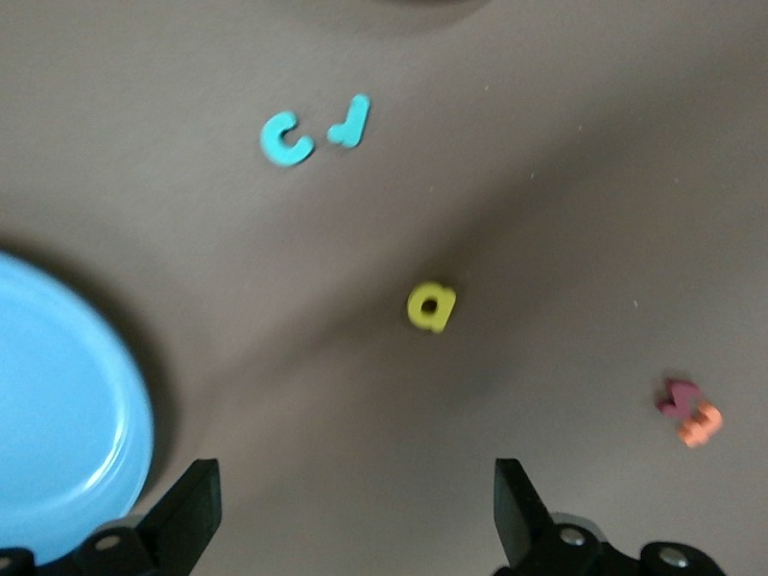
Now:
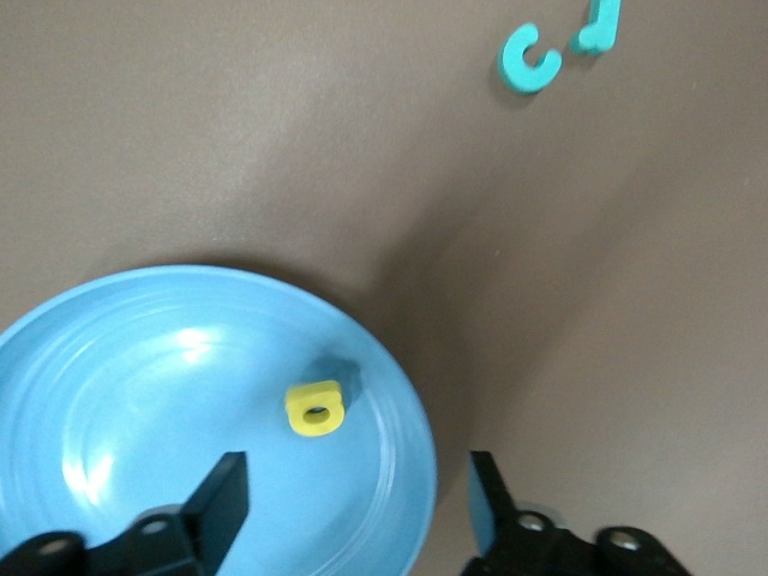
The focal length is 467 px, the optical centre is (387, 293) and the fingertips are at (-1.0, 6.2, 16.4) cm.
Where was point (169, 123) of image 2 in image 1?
out of view
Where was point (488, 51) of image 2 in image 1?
[251, 128]
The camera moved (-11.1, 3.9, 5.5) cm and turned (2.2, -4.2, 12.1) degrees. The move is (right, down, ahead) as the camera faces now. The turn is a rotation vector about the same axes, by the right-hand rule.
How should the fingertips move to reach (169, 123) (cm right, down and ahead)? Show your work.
Same point in image 1: out of view, so can't triangulate
Depth ≈ 18.7 cm
Right of the camera = (x - centre x) * depth / focal length = (169 - 387) * 18.7 / 467 = -8.7 cm
Down from the camera = (y - centre y) * depth / focal length = (123 - 293) * 18.7 / 467 = -6.8 cm
Offset = (right, down, depth) - fingertips = (-8.7, -6.8, 18.7) - (-1.0, 6.2, 16.4) = (-7.7, -13.0, 2.3) cm
Between the fingers? no
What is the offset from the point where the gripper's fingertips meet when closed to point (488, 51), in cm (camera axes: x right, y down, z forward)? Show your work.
Same point in image 1: (251, 128)
Lens distortion: small
With the camera's turn undone = (251, 128) rotated by (-2.2, 4.2, -12.1) degrees = (260, 178)
Parallax in x = 260 - 488 = -228 px
Pixels from centre = 260 - 387 = -127 px
Depth = (focal length * move right - pixels from centre * move ahead) / parallax = (467 * (-11.1) - (-127) * 5.5) / (-228) = (-5183.7 - (-698.5)) / (-228) = -4485.2 / (-228) = 19.7 cm
Right of the camera ≈ 4.3 cm
Down from the camera ≈ -10.4 cm
Offset = (right, down, depth) - fingertips = (4.3, -10.4, 19.7) - (-1.0, 6.2, 16.4) = (5.3, -16.6, 3.3) cm
Between the fingers? no
